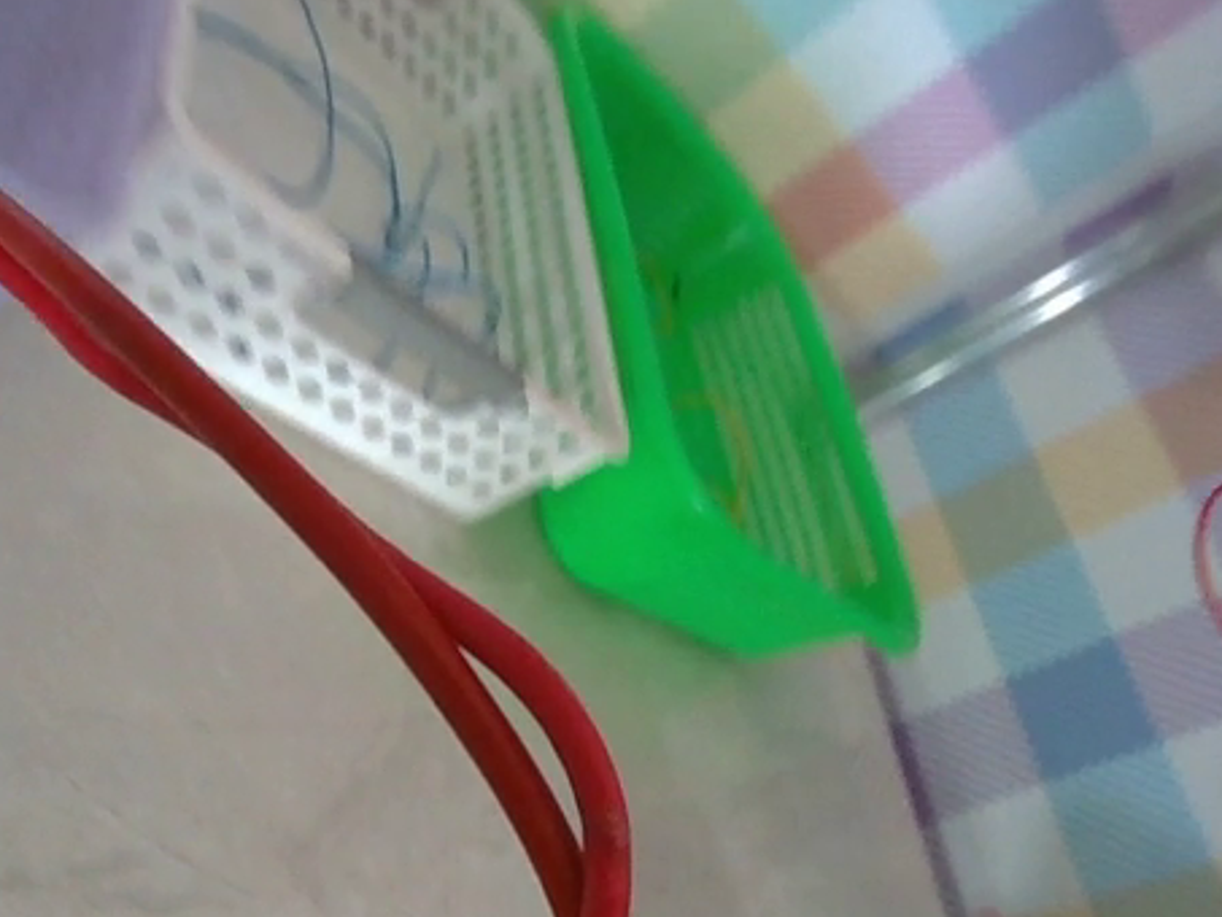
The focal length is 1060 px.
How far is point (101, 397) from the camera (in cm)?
32.9
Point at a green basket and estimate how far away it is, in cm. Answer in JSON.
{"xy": [667, 543], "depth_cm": 46.0}
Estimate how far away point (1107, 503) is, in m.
0.83
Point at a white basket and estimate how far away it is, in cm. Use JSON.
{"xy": [476, 389], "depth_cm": 36.8}
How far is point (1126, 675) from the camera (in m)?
0.78
